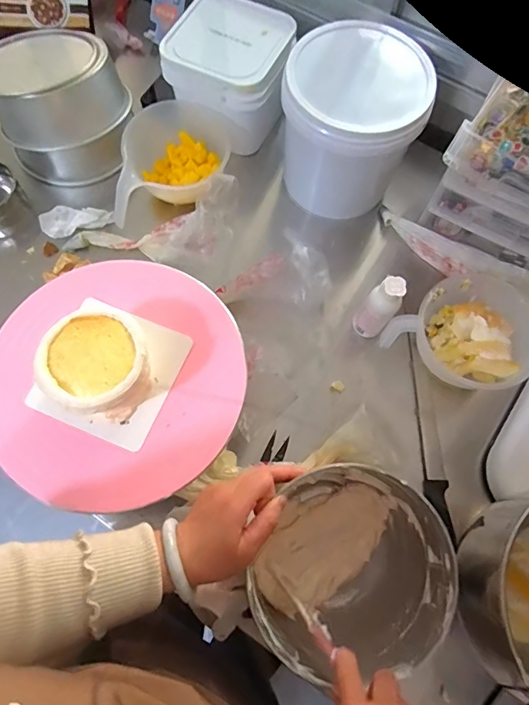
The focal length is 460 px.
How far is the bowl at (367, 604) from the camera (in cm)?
50.9
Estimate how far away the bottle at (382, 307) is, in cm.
61.9
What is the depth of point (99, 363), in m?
0.444
